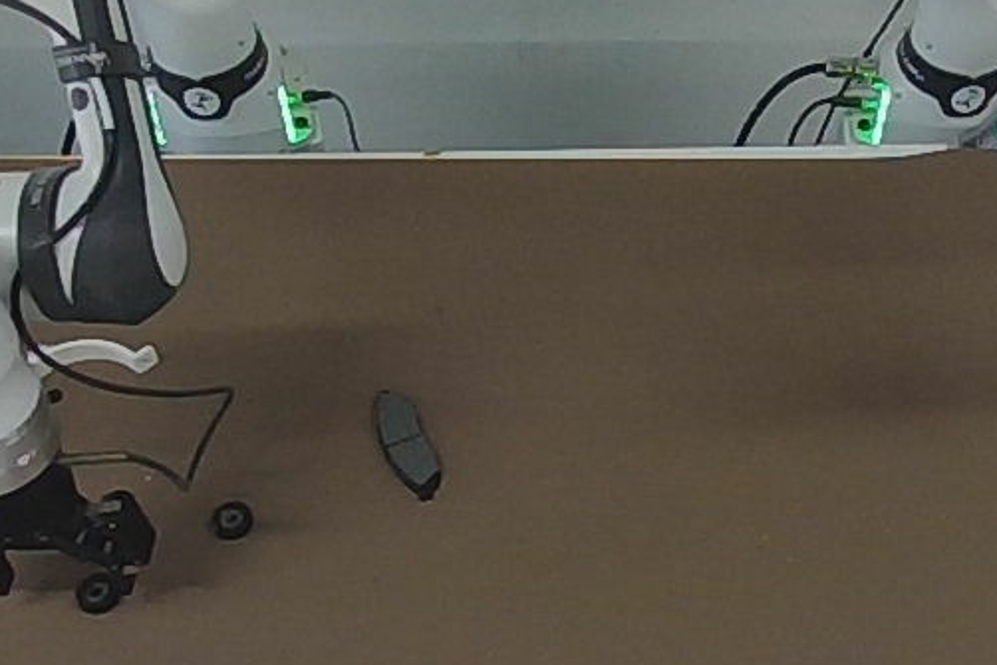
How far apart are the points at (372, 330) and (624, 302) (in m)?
0.233
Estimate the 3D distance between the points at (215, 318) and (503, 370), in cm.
27.2
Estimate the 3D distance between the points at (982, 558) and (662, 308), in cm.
36.0
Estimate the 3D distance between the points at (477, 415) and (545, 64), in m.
1.039
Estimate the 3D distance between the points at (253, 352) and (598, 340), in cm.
31.1
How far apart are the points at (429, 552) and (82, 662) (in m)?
0.271
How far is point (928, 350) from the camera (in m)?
1.109
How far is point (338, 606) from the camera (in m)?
0.949
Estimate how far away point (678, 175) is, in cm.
123.9
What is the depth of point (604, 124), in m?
2.043
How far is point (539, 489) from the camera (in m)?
1.014
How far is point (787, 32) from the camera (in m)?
1.917
